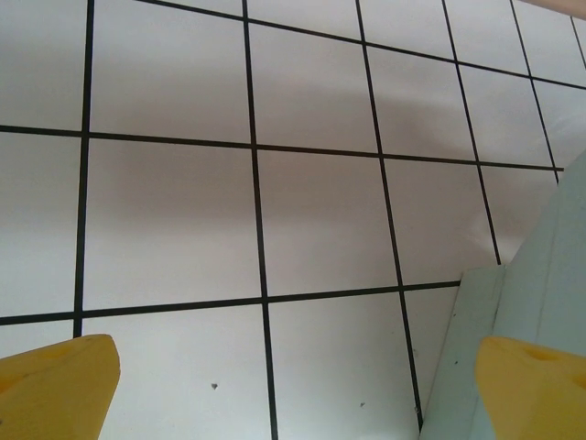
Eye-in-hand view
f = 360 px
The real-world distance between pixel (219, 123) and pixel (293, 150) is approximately 53 millimeters.
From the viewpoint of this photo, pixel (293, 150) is 251 millimeters away.
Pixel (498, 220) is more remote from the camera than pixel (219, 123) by 68 millimeters.
